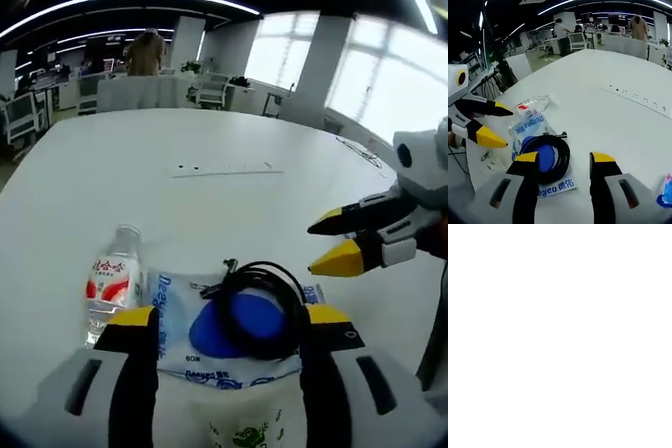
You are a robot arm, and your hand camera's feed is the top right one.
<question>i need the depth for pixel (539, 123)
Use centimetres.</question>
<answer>25.8cm</answer>
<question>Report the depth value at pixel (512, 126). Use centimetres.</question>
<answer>27.1cm</answer>
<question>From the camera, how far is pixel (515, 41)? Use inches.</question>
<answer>155.4in</answer>
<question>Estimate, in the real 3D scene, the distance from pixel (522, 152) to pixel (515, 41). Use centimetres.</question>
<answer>594.2cm</answer>
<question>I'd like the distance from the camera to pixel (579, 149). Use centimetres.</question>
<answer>20.0cm</answer>
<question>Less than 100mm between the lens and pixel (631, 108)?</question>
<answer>no</answer>
